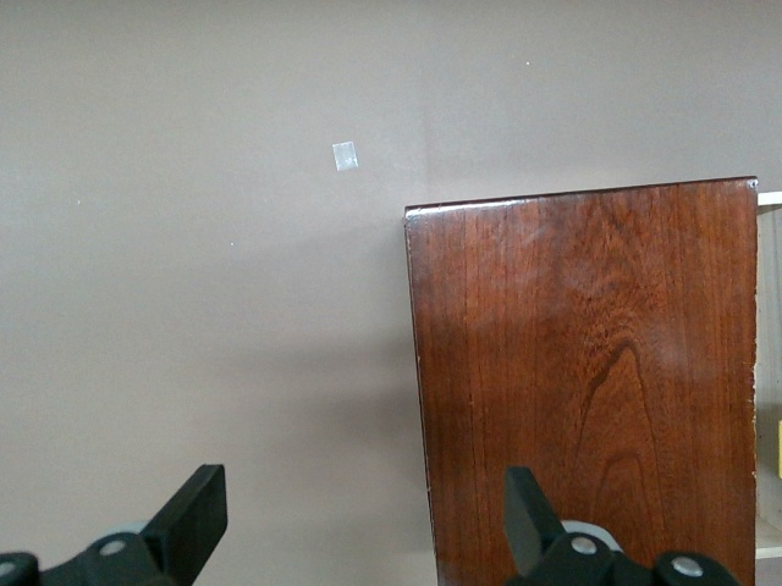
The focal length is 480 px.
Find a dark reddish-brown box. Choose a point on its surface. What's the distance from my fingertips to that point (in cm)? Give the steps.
Where the fingertips would meet: pixel (365, 477), depth ~ 16.4 cm
Dark reddish-brown box: pixel (587, 365), depth ~ 35.8 cm
Ahead = object depth - fingertip depth = 35.8 - 16.4 = 19.4 cm
Right of the fingertips ~ 15.6 cm
Down from the fingertips ~ -1.1 cm
Total distance = sqrt(ahead**2 + right**2 + down**2) = sqrt(19.4**2 + 15.6**2 + (-1.1)**2) = 24.9 cm
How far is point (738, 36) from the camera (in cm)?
52.2
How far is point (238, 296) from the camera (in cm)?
56.2
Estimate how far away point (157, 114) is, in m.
0.535
